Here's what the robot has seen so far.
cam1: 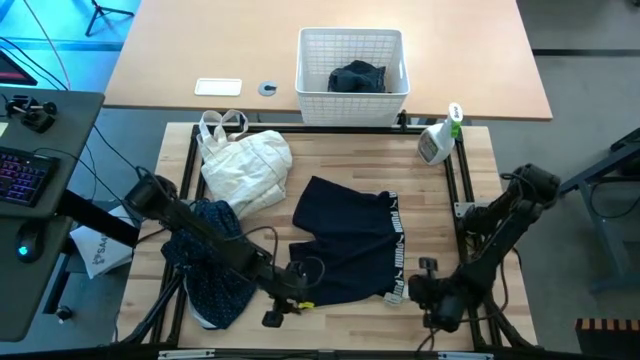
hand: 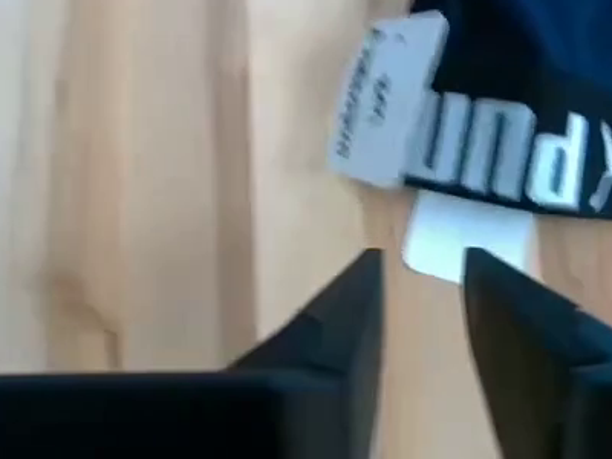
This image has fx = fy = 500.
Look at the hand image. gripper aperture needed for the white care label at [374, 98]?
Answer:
1.0 inches or so.
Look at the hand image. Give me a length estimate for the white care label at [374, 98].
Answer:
It comes to about 2.1 inches.
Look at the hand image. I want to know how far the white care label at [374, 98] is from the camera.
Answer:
Its depth is about 6.1 inches.
